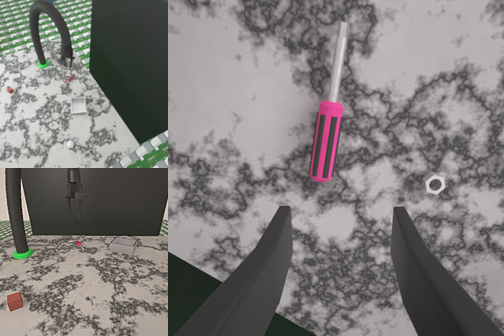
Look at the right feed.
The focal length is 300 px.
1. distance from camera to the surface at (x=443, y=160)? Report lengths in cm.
26.0 cm
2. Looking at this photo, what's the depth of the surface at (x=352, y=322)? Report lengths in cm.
31.1 cm
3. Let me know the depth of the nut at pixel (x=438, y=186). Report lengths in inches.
10.4 in
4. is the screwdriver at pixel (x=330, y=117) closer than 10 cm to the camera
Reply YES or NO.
NO
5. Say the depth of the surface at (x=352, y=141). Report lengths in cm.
25.4 cm
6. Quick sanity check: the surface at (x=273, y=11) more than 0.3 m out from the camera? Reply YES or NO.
NO
